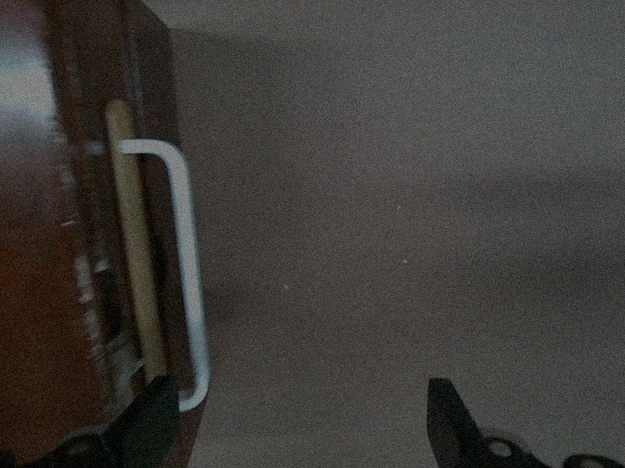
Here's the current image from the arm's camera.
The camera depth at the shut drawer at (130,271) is 0.237 m.
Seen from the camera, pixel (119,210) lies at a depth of 0.228 m.
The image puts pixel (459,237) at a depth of 0.416 m.
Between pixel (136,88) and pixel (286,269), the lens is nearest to pixel (136,88).
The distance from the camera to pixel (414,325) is 0.435 m.
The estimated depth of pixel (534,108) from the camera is 0.391 m.
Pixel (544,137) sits 0.398 m from the camera.
